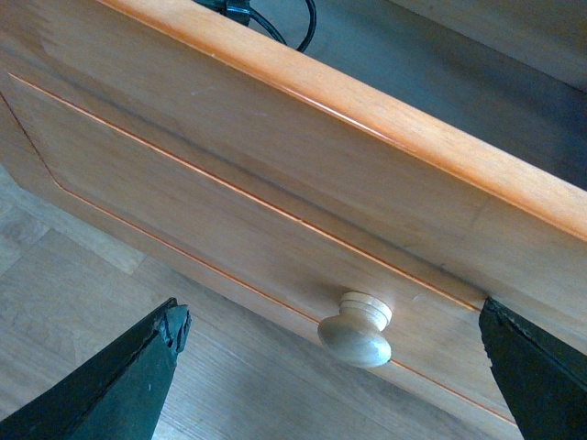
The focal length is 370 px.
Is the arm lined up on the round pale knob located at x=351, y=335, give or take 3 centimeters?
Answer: yes
